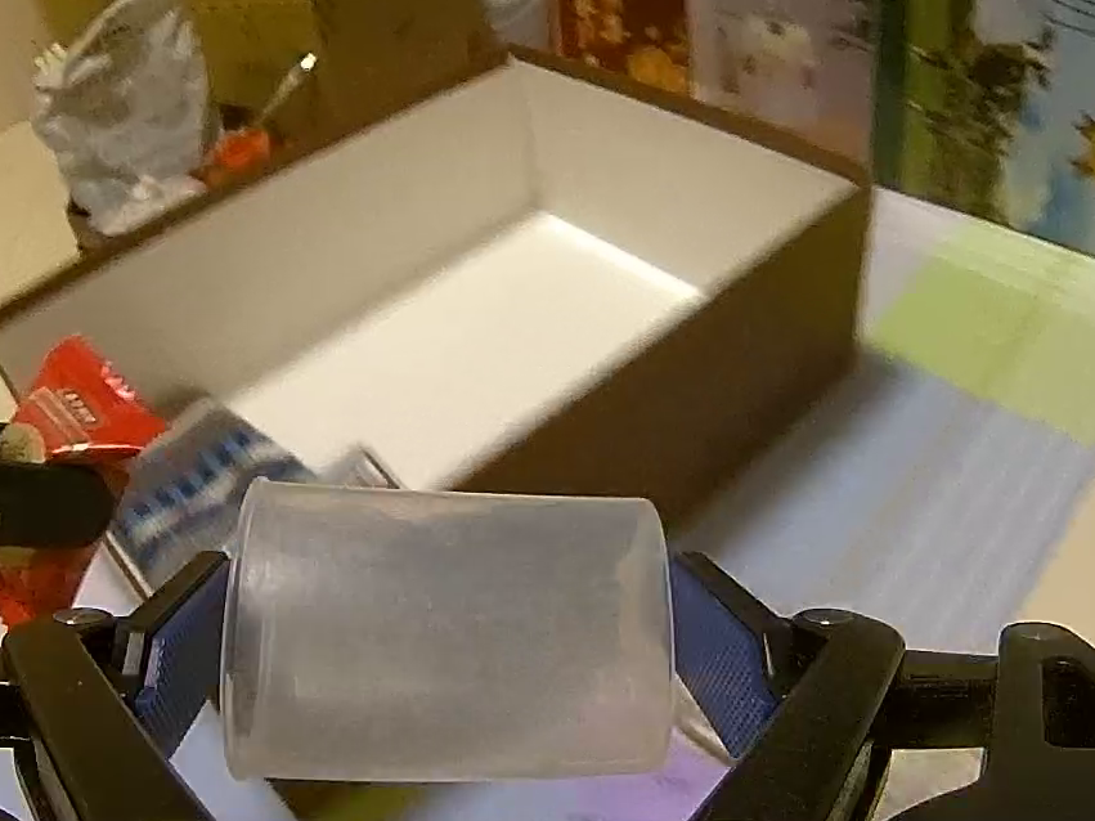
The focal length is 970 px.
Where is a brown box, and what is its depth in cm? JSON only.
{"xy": [556, 277], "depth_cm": 55.6}
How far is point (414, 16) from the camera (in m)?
1.394
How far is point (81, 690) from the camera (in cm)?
7.9
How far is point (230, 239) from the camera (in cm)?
48.4
